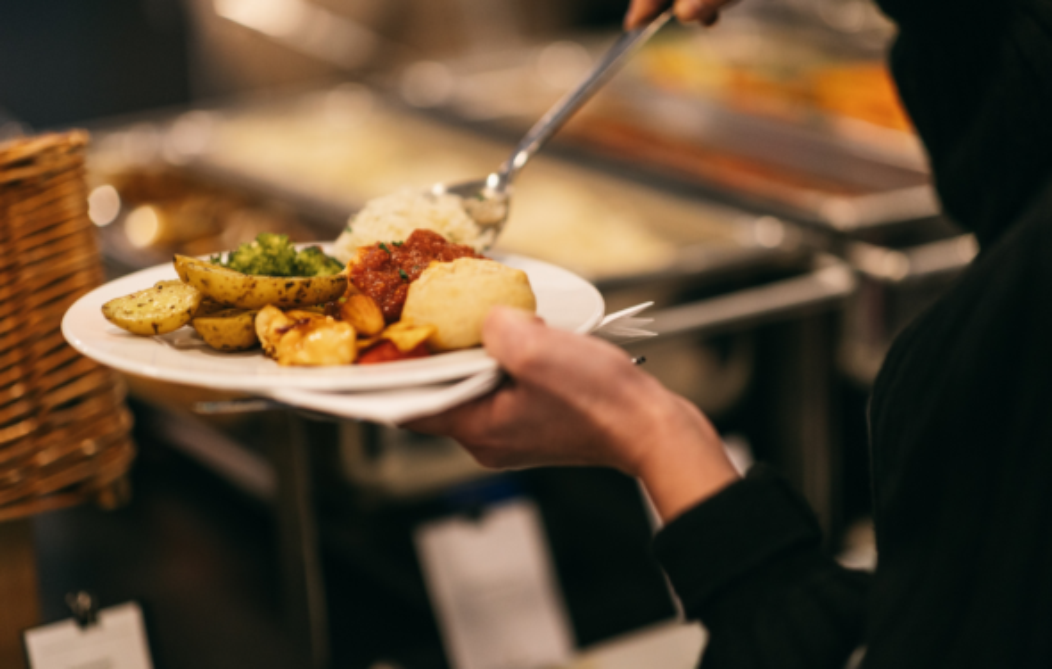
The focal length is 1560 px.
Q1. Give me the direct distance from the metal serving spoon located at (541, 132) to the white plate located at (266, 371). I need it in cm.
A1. approximately 32.6 cm

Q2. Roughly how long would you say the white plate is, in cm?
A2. approximately 24.1 cm

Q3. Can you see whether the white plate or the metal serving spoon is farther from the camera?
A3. the metal serving spoon

